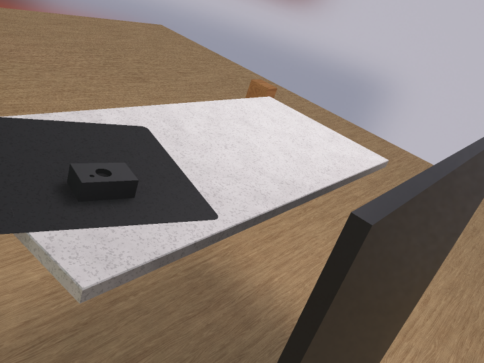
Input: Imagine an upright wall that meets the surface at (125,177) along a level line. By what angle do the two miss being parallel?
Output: ~89 degrees
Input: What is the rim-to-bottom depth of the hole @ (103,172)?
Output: ~11 mm
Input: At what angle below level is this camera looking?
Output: ~26 degrees
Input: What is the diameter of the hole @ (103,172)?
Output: ~30 mm
